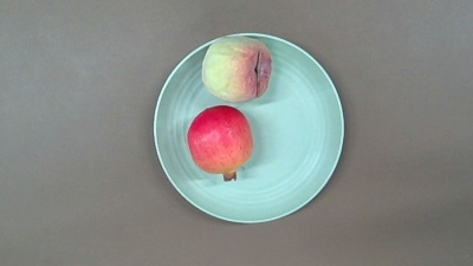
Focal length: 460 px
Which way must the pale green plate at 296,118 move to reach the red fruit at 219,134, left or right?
left
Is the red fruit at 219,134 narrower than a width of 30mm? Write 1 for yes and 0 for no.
0
